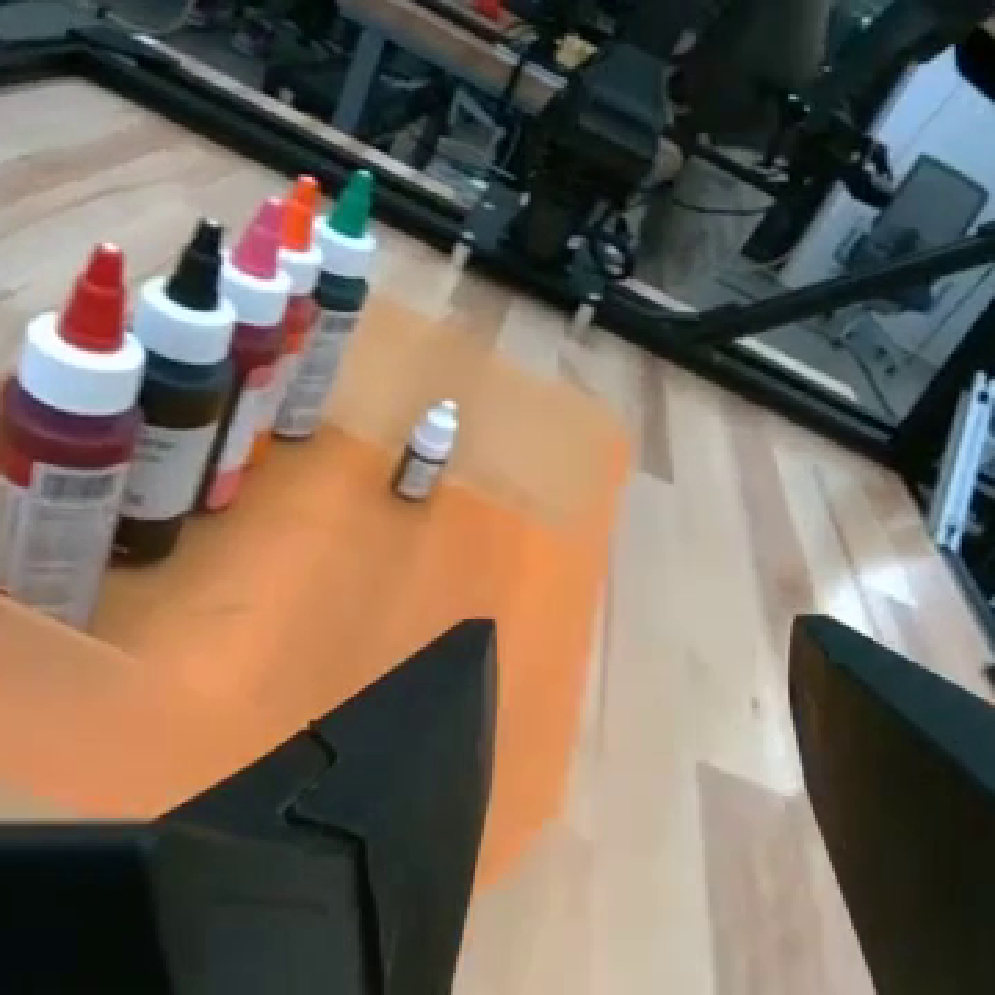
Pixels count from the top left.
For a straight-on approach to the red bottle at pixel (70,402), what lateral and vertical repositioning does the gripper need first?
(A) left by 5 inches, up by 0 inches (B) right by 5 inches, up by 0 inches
(A)
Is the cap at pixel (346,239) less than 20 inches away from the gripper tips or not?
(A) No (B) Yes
(B)
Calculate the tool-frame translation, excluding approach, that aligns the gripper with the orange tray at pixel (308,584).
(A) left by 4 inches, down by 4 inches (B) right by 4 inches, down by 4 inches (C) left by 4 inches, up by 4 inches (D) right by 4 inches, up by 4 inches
(A)
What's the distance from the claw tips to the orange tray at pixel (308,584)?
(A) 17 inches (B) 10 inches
(B)
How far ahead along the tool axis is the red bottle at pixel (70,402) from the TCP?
5 inches
